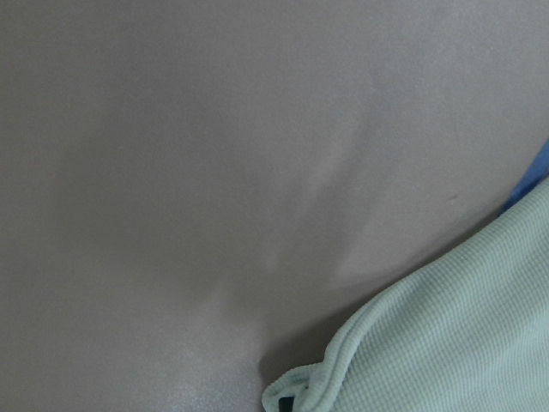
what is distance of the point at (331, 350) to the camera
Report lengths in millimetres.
Roughly 173 millimetres
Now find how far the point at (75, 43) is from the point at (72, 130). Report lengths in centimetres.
Roughly 3.1 centimetres
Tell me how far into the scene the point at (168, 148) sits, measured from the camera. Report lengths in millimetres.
Roughly 154 millimetres
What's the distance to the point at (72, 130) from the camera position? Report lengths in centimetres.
Roughly 14.6 centimetres
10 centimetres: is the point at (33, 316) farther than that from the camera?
Yes
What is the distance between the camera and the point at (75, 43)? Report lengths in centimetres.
Roughly 14.2 centimetres
